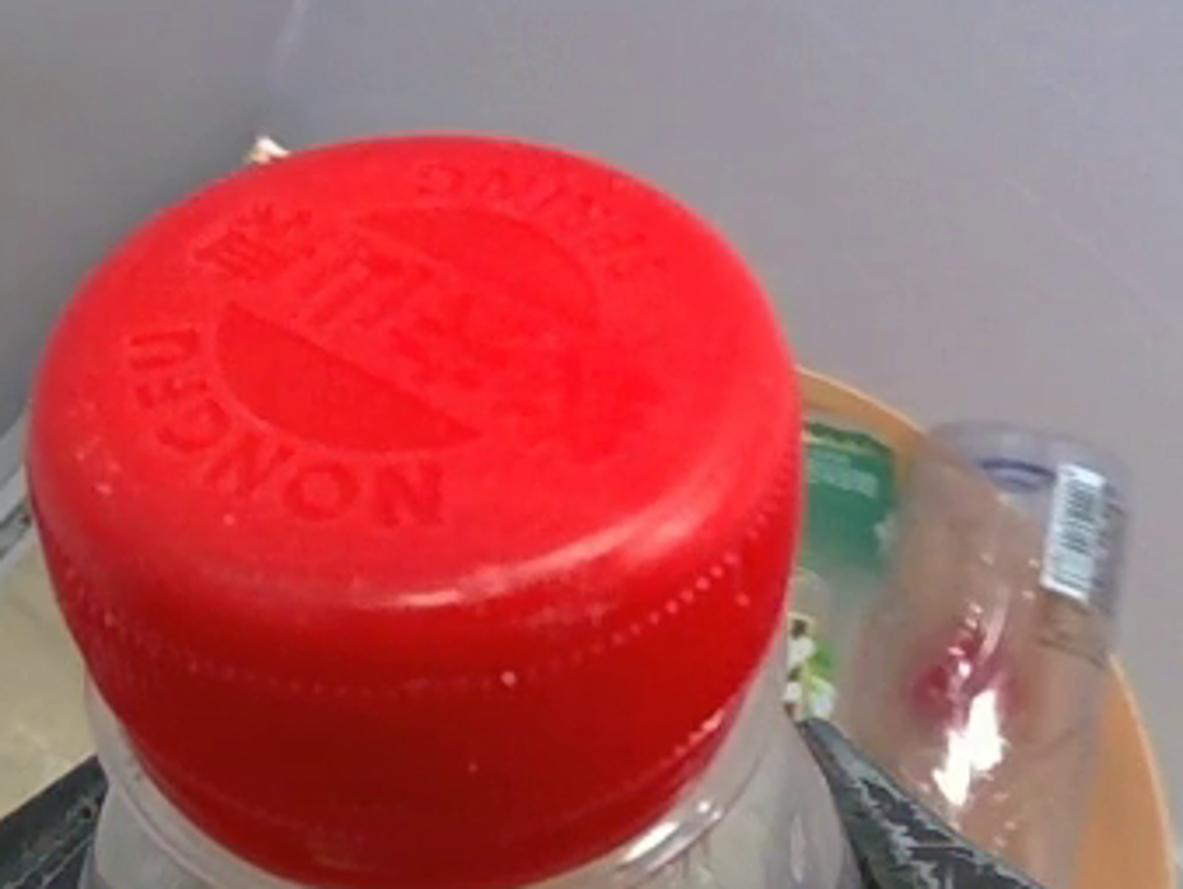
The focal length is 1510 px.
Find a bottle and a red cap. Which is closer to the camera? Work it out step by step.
Bottle: at (988, 635), depth ≈ 35.1 cm
Red cap: at (421, 379), depth ≈ 8.2 cm
Depths: 8.2 < 35.1
Closer to the camera: red cap
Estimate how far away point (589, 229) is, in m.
0.09
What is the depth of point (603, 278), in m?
0.09
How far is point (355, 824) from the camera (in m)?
0.08
